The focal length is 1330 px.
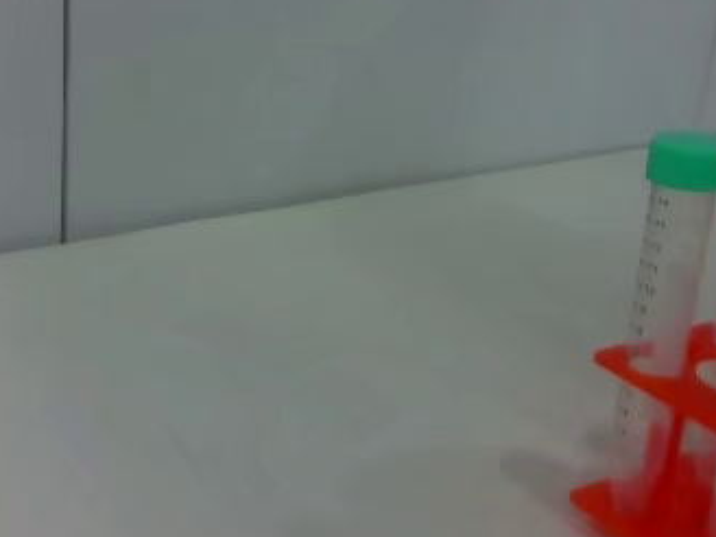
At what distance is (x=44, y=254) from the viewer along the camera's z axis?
532 millimetres

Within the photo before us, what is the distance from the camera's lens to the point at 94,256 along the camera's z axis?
0.535 metres

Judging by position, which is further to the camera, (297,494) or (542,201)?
(542,201)

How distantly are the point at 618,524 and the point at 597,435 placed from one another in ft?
0.217

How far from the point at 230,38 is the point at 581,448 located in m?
0.231

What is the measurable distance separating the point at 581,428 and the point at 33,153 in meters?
0.237

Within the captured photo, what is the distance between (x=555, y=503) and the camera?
405 millimetres

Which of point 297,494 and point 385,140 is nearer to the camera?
point 297,494

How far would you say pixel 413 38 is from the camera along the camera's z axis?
613 millimetres

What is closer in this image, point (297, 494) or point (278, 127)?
point (297, 494)

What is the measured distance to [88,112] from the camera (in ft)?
1.733

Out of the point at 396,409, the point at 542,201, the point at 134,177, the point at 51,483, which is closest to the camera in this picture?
the point at 51,483

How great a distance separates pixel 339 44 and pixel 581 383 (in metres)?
0.198

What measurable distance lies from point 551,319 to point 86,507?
0.721ft

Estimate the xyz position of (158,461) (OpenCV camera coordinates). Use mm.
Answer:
(-60, 59, 400)

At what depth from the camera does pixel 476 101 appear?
0.654 metres

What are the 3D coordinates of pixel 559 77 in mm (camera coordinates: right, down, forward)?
(102, -97, 681)

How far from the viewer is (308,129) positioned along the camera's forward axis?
1.966 feet

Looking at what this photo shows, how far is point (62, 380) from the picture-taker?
0.439 metres

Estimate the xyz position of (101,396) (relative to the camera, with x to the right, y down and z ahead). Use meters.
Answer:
(-0.084, 0.042, 0.432)

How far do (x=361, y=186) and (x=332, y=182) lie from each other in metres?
0.018

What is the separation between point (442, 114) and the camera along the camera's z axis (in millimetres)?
644

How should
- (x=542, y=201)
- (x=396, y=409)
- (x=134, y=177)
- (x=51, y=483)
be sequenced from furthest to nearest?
(x=542, y=201) > (x=134, y=177) > (x=396, y=409) > (x=51, y=483)
